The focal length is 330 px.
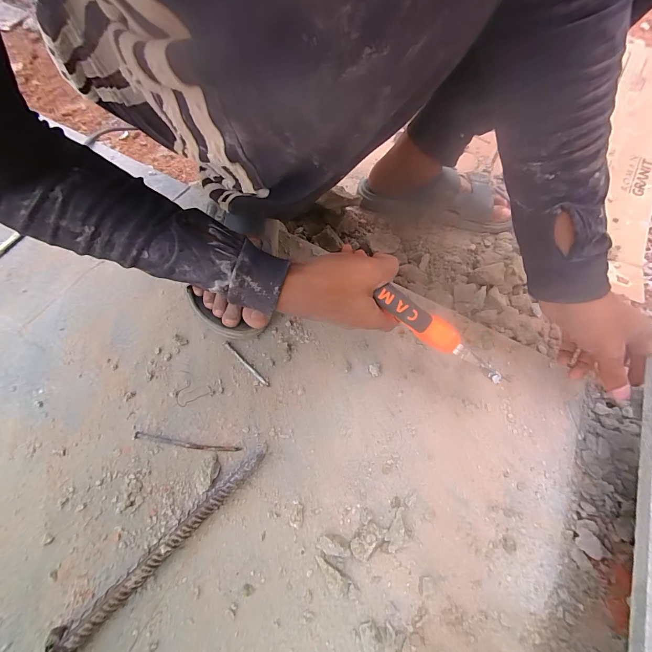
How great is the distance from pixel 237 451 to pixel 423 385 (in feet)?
0.70

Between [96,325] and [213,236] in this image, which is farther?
[96,325]

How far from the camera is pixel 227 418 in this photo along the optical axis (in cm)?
34.2

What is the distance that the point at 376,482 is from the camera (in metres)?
0.32

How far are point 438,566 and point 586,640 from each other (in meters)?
0.12

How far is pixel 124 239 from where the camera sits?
230mm

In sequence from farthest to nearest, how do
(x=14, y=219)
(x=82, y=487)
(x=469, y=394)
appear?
(x=469, y=394) > (x=82, y=487) > (x=14, y=219)

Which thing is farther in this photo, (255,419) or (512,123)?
(255,419)

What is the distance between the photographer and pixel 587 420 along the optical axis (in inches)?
14.59

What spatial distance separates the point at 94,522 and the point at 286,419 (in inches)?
7.52

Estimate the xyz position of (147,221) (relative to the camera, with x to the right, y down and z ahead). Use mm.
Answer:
(-129, -75, 235)

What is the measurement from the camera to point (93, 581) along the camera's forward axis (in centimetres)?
27.1

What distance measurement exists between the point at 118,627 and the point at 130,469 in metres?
0.12

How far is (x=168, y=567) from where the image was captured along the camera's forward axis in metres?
0.28

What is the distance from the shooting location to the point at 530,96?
252mm

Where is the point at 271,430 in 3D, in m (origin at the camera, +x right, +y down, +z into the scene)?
(-0.056, 0.108, 0.337)

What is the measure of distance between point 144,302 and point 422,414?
0.36 metres

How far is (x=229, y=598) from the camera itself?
0.27 meters

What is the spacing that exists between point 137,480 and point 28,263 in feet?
1.05

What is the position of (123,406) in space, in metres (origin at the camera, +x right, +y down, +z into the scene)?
(-0.211, 0.085, 0.340)

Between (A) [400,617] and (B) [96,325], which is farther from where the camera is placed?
(B) [96,325]

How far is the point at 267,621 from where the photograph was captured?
0.27 metres

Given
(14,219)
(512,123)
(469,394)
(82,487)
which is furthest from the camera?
(469,394)
